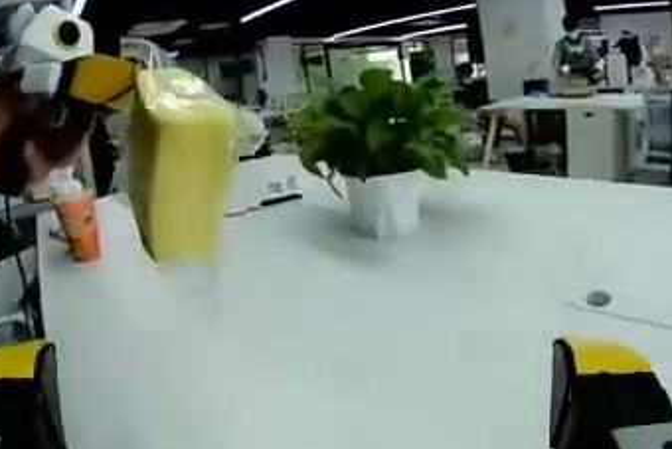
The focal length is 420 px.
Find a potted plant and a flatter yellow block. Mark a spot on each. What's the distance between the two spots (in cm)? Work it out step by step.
Potted plant: pixel (384, 131), depth: about 70.8 cm
Flatter yellow block: pixel (180, 167), depth: about 17.7 cm
Gap across the image: about 19.9 cm
Depth gap = 70.8 - 17.7 = 53.1 cm
Straight-line distance = sqrt(gap across the image^2 + depth gap^2) = sqrt(19.9^2 + 53.1^2) = 56.7 cm
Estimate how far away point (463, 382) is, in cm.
36.3
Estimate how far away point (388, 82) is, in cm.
72.1
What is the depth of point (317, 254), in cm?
77.0
